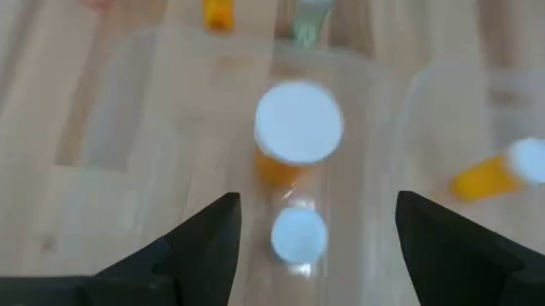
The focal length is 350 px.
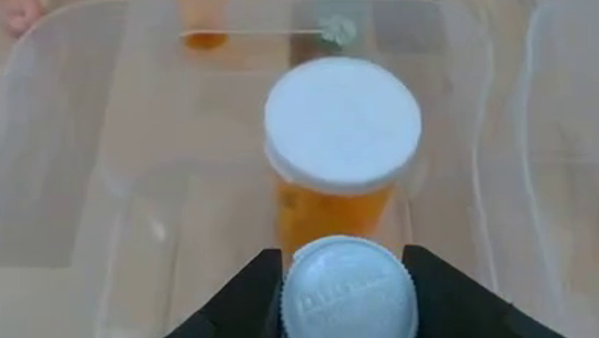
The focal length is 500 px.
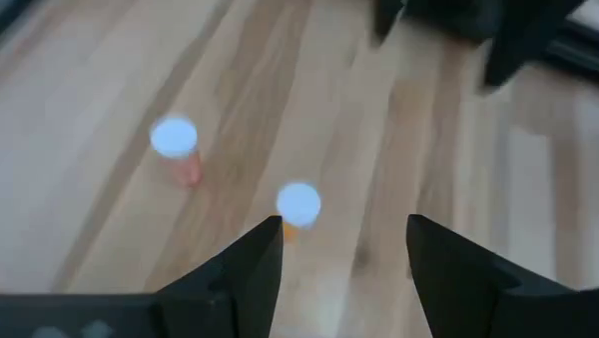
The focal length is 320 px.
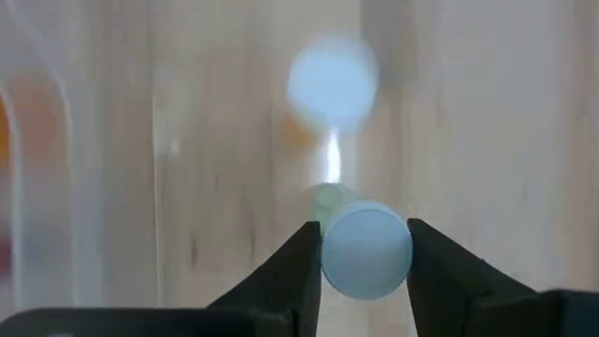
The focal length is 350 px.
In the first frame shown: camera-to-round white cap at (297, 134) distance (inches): 6.7
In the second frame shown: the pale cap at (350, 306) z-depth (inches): 3.5
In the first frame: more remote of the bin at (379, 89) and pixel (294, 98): bin at (379, 89)
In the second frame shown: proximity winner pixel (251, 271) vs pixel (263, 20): pixel (251, 271)
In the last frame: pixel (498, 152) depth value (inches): 7.1
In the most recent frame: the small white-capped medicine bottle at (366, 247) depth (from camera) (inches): 3.6
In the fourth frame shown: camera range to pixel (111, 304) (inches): 6.3
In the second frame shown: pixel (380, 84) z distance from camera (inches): 5.8
